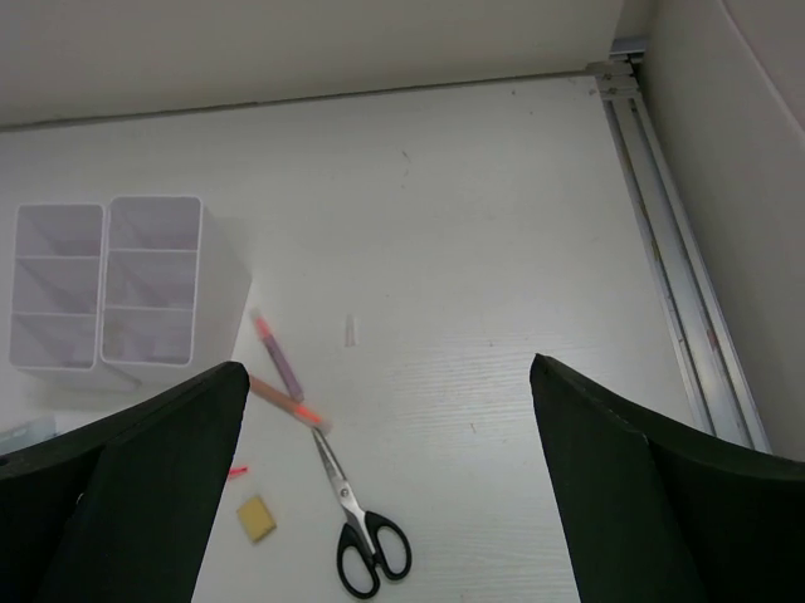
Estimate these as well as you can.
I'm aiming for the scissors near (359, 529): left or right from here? left
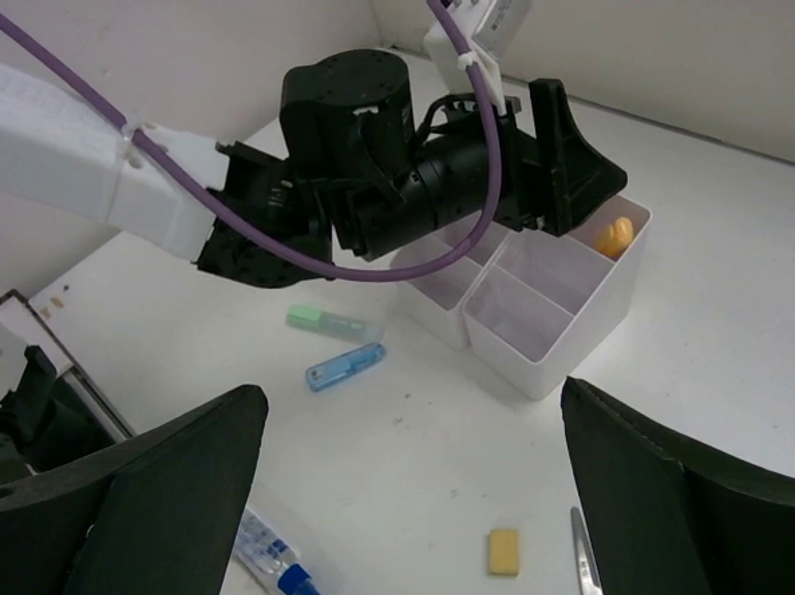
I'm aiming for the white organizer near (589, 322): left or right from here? right
